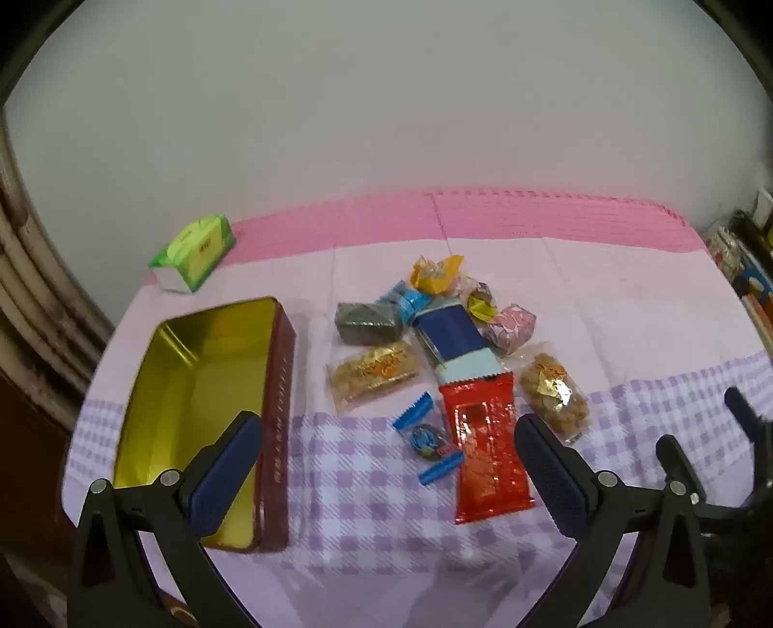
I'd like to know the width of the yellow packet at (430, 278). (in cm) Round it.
5 cm.
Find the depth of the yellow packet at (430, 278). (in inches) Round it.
12 in.
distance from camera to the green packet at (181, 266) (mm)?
371 mm.
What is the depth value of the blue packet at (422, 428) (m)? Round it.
0.21 m.
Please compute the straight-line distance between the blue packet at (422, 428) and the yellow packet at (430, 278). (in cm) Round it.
15 cm.
